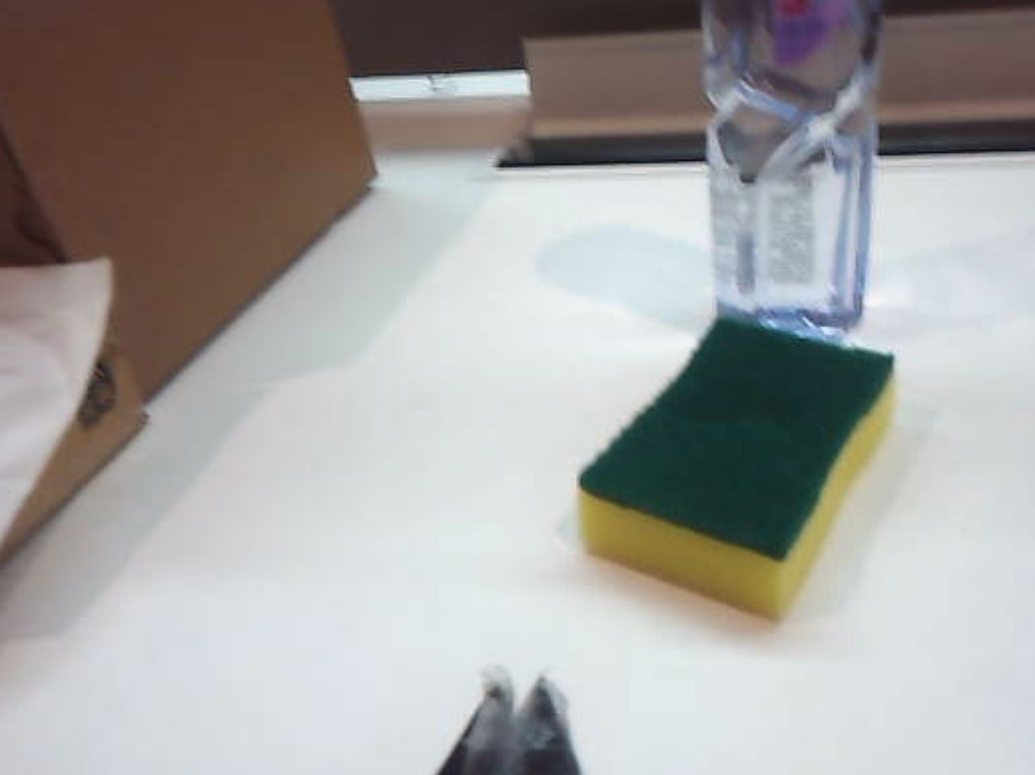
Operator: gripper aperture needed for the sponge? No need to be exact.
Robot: That'd be about 7 cm.
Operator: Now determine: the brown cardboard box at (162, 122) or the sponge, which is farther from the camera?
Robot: The farther one is the brown cardboard box.
